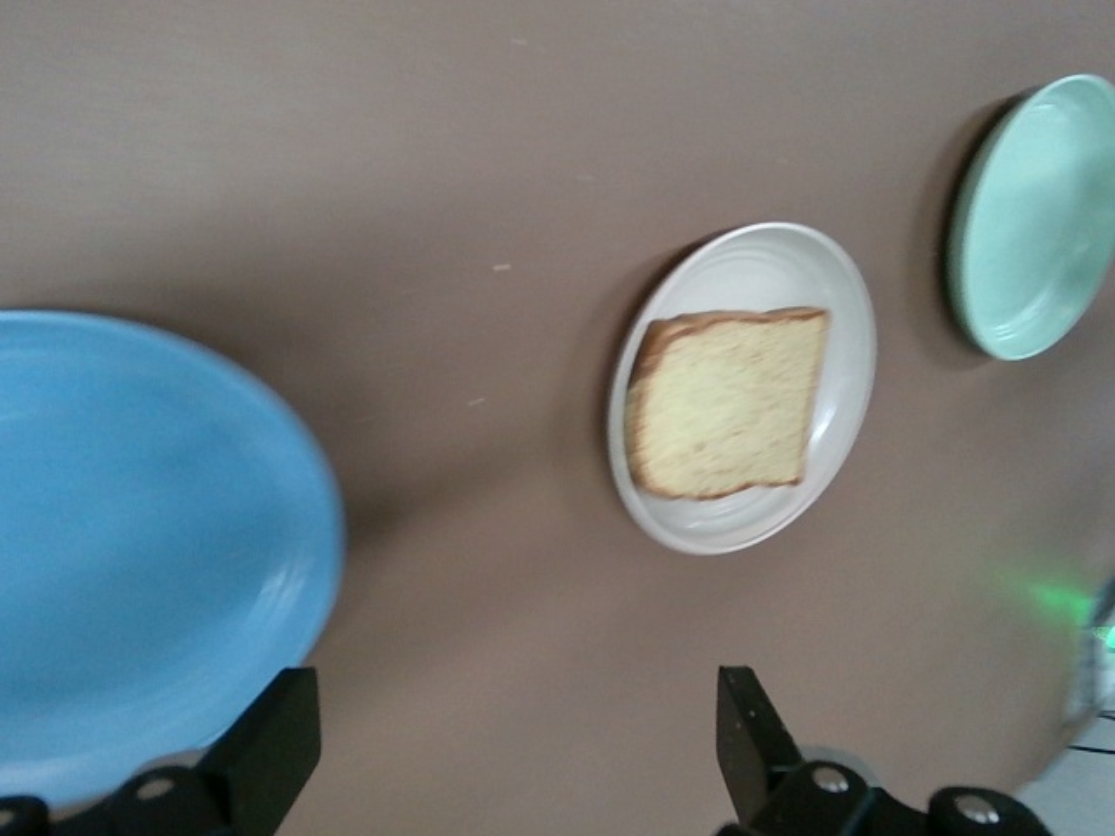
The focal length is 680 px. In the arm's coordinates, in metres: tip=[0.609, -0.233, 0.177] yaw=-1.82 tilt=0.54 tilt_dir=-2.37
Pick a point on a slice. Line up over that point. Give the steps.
Slice: pixel (722, 392)
Going straight down, the gripper lands at: (361, 440)
Gap right in the image: about 0.205 m
Gap up in the image: about -0.007 m (as if seen from straight overhead; perspective puts the point's pixel above the landing spot)
Image right, in the arm's axes = (cos(yaw), sin(yaw)) = (cos(-1.82), sin(-1.82)) = (-0.247, -0.969)
Image up, in the arm's axes = (-sin(yaw), cos(yaw)) = (0.969, -0.247)
Move = gap right * image right + gap up * image up = 0.205 * (-0.247, -0.969) + (-0.007) * (0.969, -0.247) = (-0.057, -0.197) m
New position = tip + move = (0.609, -0.233) + (-0.057, -0.197) = (0.552, -0.430) m
Distance to move = sqrt((-0.057)^2 + (-0.197)^2) = 0.205 m
Lined up before moving (within 0.02 m)? 0.205 >= 0.02, so no
